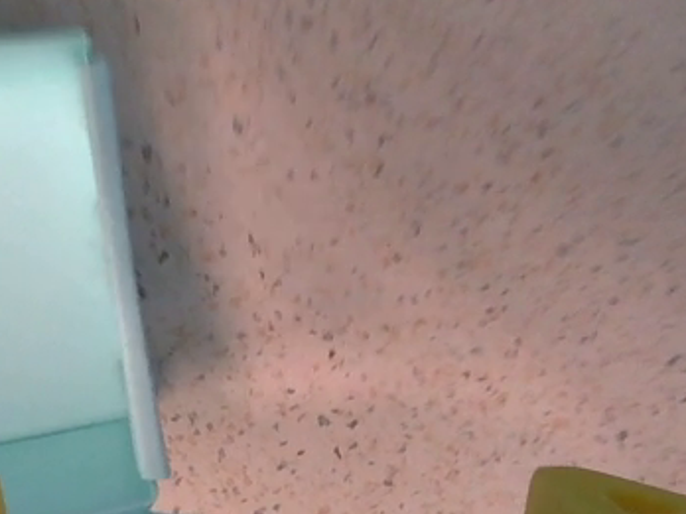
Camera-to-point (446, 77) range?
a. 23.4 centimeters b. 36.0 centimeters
a
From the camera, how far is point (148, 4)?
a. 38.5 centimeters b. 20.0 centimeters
b
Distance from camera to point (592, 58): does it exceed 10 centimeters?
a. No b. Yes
b
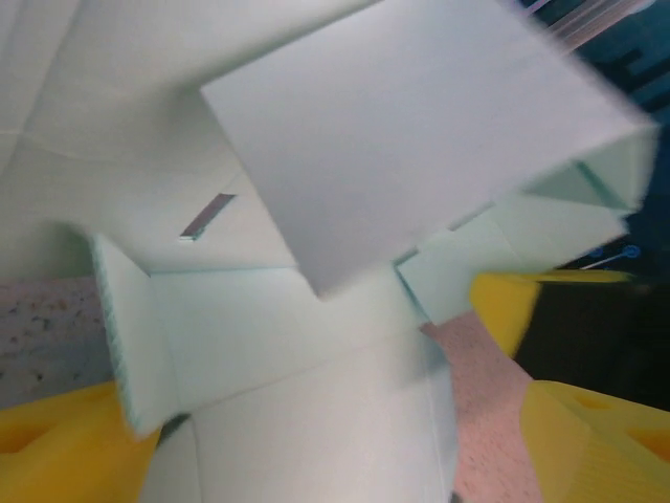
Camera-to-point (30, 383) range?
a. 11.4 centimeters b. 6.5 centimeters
a
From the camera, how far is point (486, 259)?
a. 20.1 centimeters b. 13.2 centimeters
a
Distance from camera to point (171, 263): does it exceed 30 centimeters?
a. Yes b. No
b
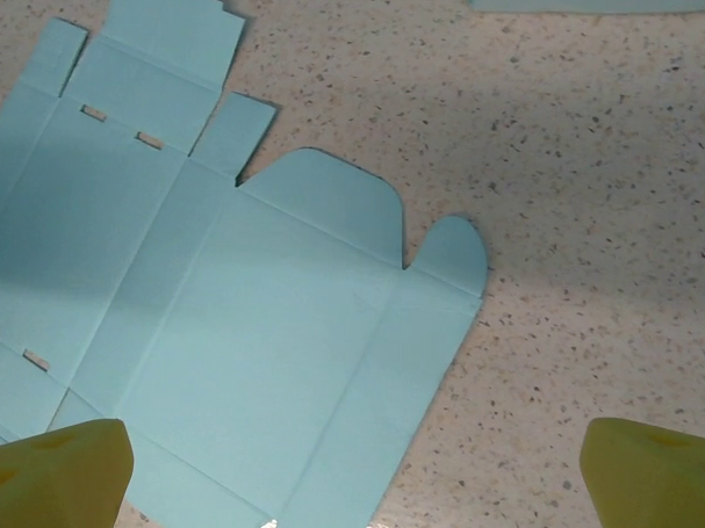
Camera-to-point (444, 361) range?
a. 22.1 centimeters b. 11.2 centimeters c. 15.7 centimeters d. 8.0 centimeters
a
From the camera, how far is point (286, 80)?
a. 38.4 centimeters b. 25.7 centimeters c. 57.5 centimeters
b
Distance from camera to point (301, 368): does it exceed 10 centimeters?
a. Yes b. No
a
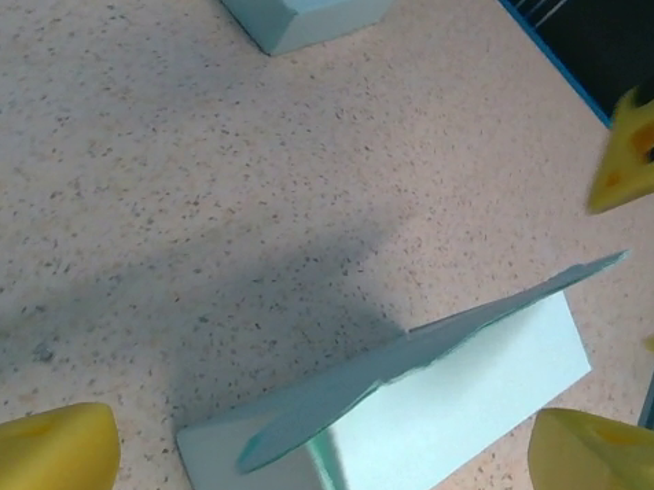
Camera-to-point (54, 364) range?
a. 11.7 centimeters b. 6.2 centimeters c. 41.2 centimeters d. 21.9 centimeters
d
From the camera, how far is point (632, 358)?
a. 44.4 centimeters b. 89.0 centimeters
a
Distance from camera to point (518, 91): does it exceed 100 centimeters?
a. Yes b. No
b
